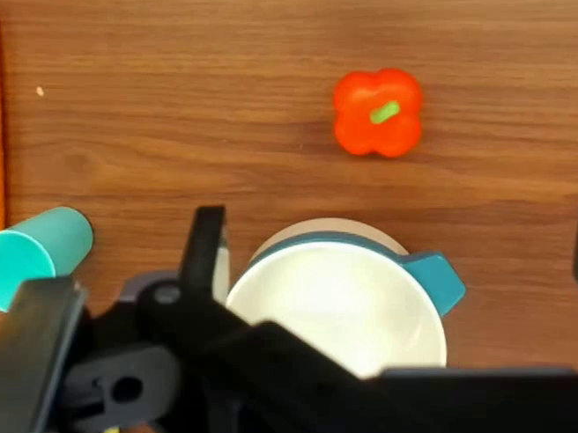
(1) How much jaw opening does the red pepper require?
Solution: Roughly 4.2 centimetres
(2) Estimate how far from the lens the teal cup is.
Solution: Roughly 36.4 centimetres
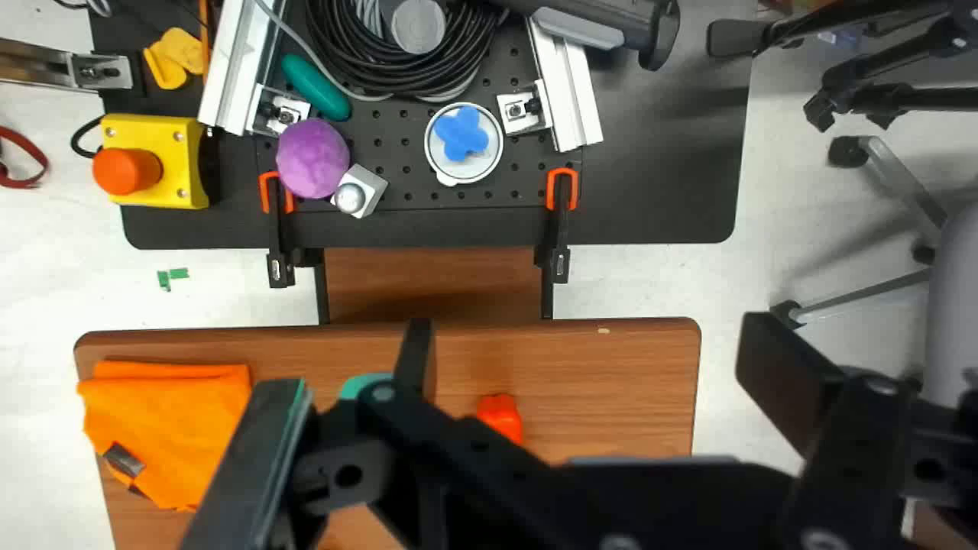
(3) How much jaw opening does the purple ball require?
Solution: Roughly 6.0 centimetres
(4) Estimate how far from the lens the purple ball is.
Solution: Roughly 46.8 centimetres
